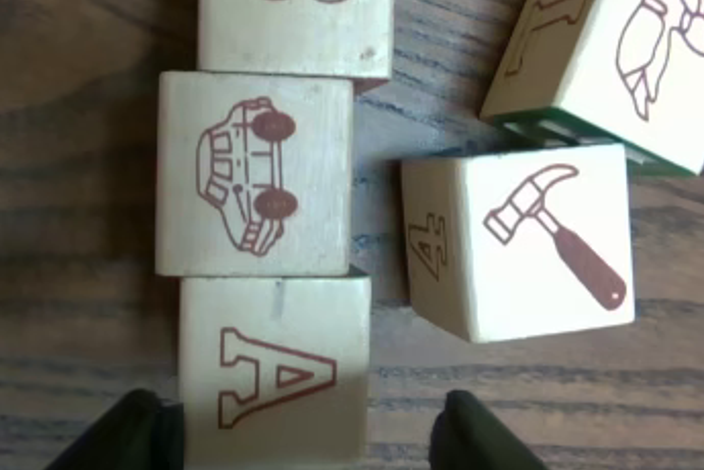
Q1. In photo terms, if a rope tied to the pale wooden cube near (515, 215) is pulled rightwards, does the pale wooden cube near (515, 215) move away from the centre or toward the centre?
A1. Away from the centre

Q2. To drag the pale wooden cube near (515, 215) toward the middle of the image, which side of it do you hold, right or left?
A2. Left

